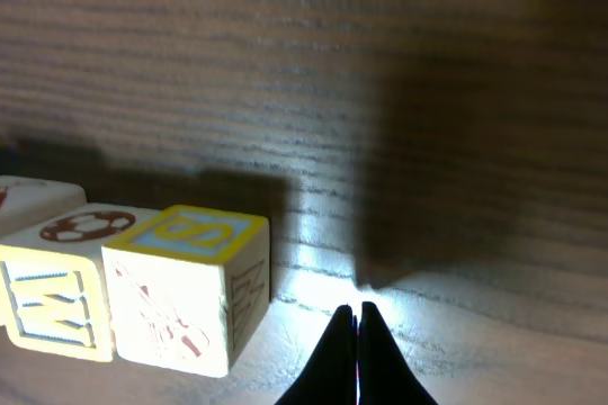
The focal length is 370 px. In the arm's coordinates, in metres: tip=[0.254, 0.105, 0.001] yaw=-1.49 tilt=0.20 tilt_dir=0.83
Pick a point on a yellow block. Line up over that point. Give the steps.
Yellow block: at (46, 281)
Going straight down, the gripper lands at: (356, 304)
Error right in the picture ~ -0.073 m
Error up in the picture ~ 0.017 m
Picture right, in the arm's axes = (cos(yaw), sin(yaw)) = (cos(-1.49), sin(-1.49)) = (0.081, -0.997)
Picture up, in the arm's axes = (-sin(yaw), cos(yaw)) = (0.997, 0.081)
Move = error right * picture right + error up * picture up = -0.073 * (0.081, -0.997) + 0.017 * (0.997, 0.081) = (0.011, 0.074) m
New position = tip + move = (0.254, 0.105) + (0.011, 0.074) = (0.265, 0.179) m
Distance to move = sqrt(0.011**2 + 0.074**2) = 0.075 m
Already lined up (within 0.02 m)? 0.075 >= 0.02, so no
